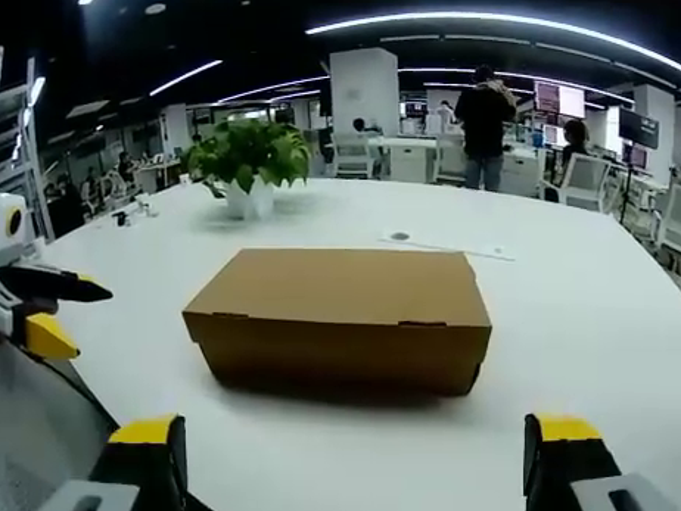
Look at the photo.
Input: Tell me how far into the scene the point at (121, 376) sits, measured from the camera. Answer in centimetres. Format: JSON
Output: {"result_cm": 31.6}
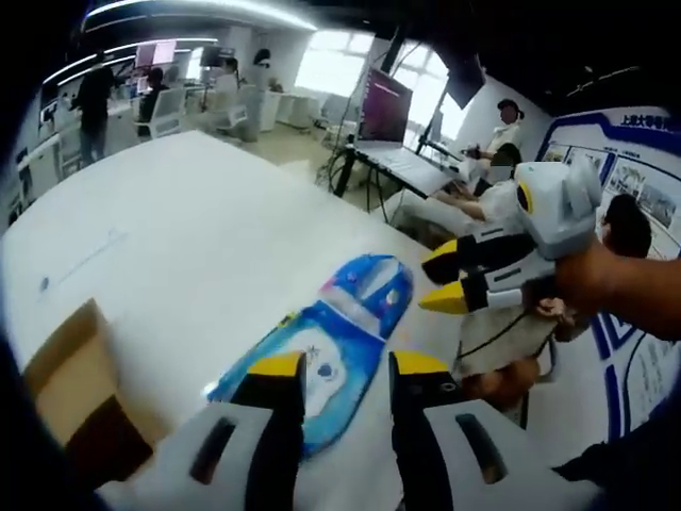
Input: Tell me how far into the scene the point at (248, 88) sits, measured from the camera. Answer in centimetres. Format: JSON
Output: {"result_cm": 210.0}
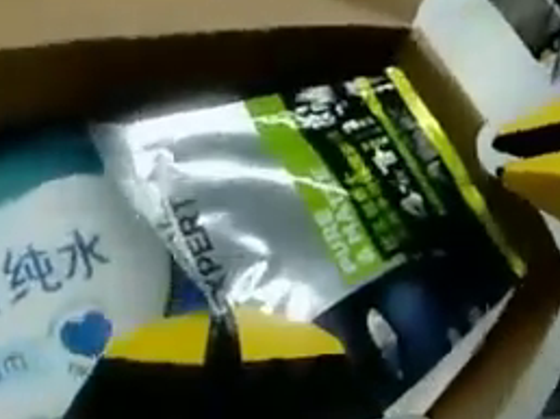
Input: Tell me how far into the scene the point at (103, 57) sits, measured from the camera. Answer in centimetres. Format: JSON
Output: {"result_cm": 11.7}
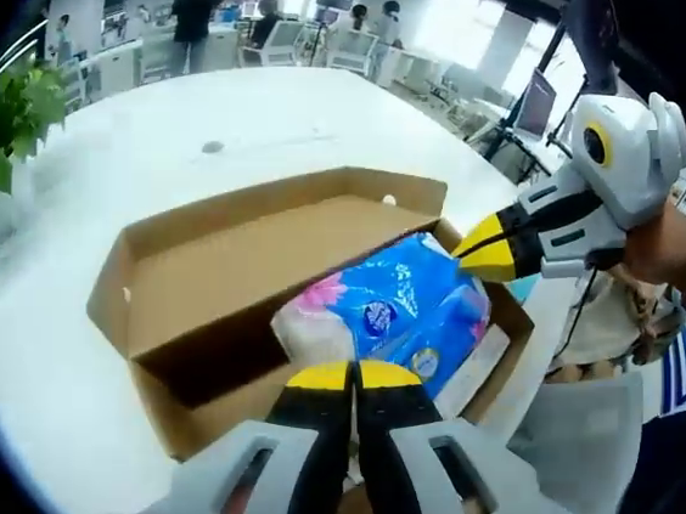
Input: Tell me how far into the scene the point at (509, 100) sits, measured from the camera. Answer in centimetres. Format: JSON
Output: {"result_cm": 294.1}
